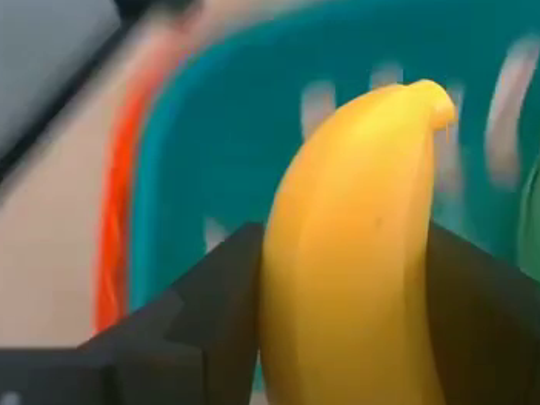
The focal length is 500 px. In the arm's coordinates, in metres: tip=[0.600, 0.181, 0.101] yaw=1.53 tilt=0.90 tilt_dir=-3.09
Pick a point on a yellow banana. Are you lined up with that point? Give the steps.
Yellow banana: at (346, 257)
Where the gripper would land if lowered vertically: (341, 237)
Error right in the picture ≈ 0.001 m
Error up in the picture ≈ -0.011 m
Picture right, in the arm's axes = (cos(yaw), sin(yaw)) = (cos(1.53), sin(1.53)) = (0.041, 0.999)
Picture up, in the arm's axes = (-sin(yaw), cos(yaw)) = (-0.999, 0.041)
Move = error right · picture right + error up · picture up = 0.001 · (0.041, 0.999) + (-0.011) · (-0.999, 0.041) = (0.011, 0.001) m
Goal = tip + move = (0.600, 0.181) + (0.011, 0.001) = (0.611, 0.182) m
Length of the move = √(0.011² + 0.001²) = 0.011 m
Lined up (within 0.02 m)? 0.011 < 0.02, so yes
